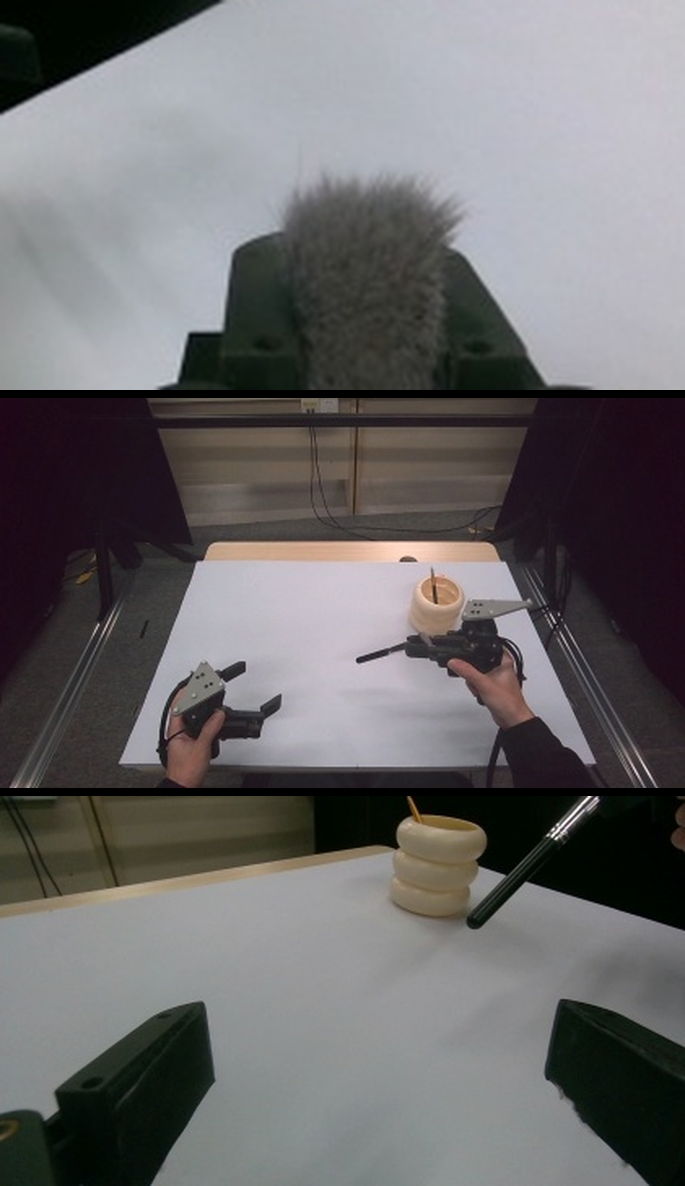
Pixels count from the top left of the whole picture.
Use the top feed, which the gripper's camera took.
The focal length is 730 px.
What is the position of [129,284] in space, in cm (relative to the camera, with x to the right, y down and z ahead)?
(-10.6, 4.4, 35.3)

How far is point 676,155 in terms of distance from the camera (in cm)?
33.8

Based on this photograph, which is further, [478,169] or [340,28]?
[340,28]

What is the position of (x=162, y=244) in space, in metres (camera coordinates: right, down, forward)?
(-0.093, 0.025, 0.371)

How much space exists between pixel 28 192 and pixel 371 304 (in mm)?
407

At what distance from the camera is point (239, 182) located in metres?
0.395

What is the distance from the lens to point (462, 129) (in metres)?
0.388

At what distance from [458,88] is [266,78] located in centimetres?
12.7

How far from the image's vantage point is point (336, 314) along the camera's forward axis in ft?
0.274

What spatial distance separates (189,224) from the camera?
379 mm

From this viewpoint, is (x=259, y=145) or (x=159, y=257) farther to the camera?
(x=259, y=145)

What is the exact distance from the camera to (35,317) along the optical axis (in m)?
0.350

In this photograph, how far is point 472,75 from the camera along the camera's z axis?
42.2 centimetres

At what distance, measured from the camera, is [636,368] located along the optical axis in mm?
261

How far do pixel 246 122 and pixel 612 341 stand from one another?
24.9 centimetres

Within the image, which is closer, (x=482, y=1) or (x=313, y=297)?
(x=313, y=297)

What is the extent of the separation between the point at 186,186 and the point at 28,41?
115mm
